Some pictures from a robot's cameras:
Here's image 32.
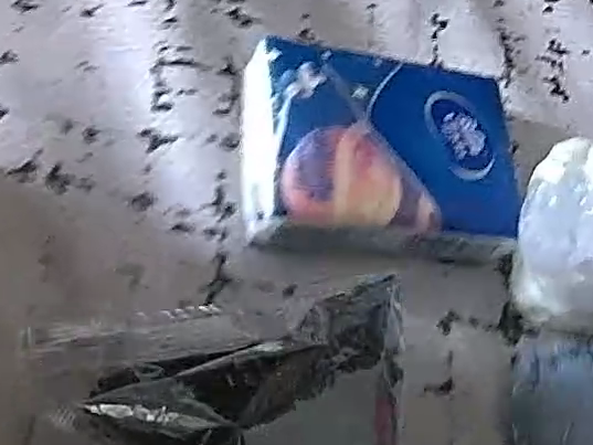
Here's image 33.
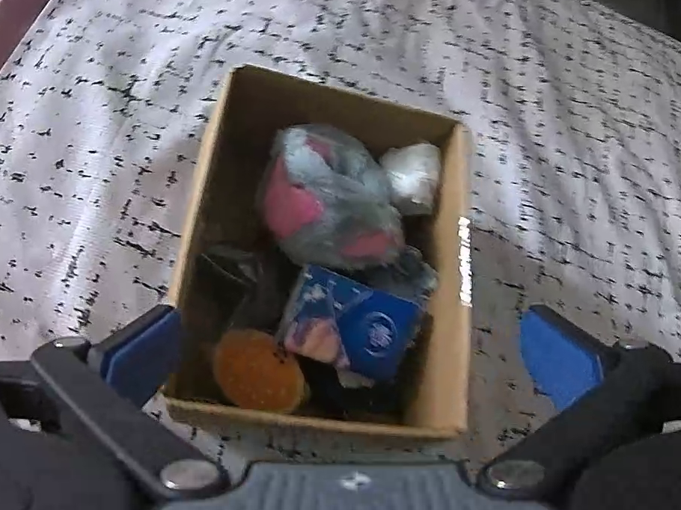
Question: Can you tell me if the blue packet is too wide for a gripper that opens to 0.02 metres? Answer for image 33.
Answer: Yes.

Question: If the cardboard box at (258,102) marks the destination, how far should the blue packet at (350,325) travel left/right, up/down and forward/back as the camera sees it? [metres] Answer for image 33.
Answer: Left: 0.058 metres, up: 0.131 metres and forward: 0.036 metres.

